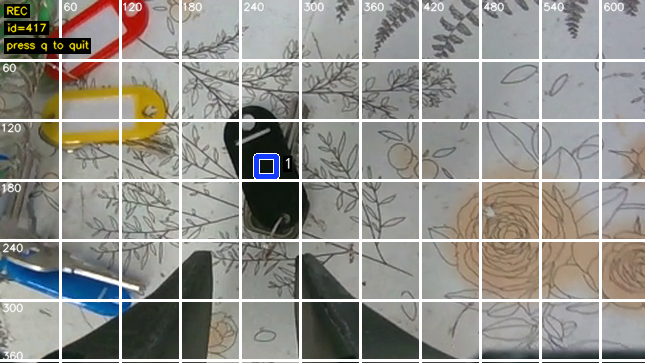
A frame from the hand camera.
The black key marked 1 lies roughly 0.05 meters from the fingertips.
